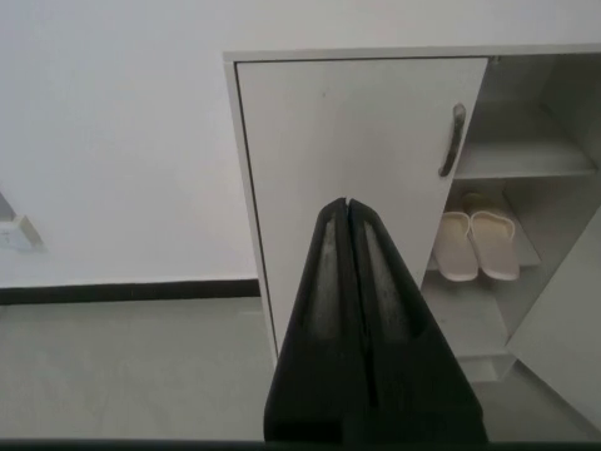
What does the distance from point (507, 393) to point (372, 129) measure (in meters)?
0.886

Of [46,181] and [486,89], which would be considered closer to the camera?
[486,89]

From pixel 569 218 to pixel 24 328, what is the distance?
1.379 meters

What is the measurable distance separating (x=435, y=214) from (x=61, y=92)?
0.712 m

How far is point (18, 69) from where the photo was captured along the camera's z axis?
29.90 inches

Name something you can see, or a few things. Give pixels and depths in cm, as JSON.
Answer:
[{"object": "white slippers", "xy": [475, 241], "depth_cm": 84.4}]

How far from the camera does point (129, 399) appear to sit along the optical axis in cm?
104.6

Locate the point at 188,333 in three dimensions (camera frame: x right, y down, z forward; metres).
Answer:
(-0.313, 0.303, 1.160)

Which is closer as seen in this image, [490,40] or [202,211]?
[490,40]

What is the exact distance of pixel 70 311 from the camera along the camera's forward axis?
121.5 cm

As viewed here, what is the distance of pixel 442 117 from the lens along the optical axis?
19.30 inches

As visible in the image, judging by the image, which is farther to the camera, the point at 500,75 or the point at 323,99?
the point at 500,75

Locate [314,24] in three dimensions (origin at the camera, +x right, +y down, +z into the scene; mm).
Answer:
(16, -222, 455)

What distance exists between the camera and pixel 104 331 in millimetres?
1171

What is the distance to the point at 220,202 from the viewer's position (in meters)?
0.983

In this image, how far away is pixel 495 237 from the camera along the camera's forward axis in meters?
0.847

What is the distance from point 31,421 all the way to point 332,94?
108.5cm

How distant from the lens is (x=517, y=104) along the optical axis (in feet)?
2.644
